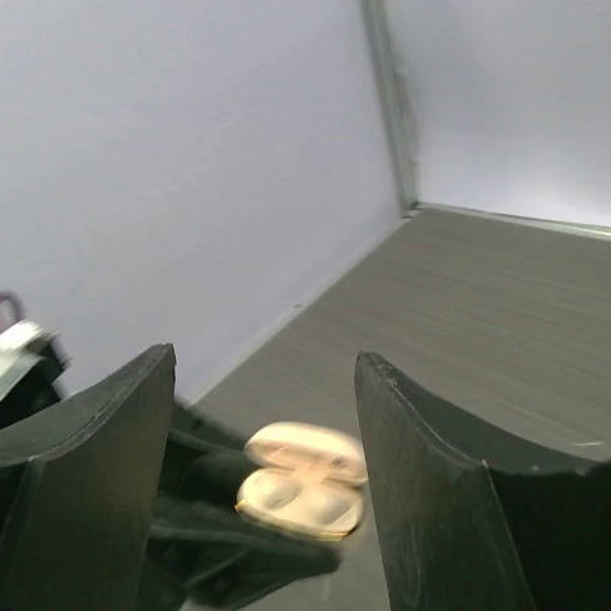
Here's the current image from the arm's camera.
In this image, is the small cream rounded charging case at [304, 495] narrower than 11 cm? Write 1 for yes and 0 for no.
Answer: 1
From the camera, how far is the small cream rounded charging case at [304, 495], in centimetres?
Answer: The camera is 20 cm from the small cream rounded charging case at [304, 495].
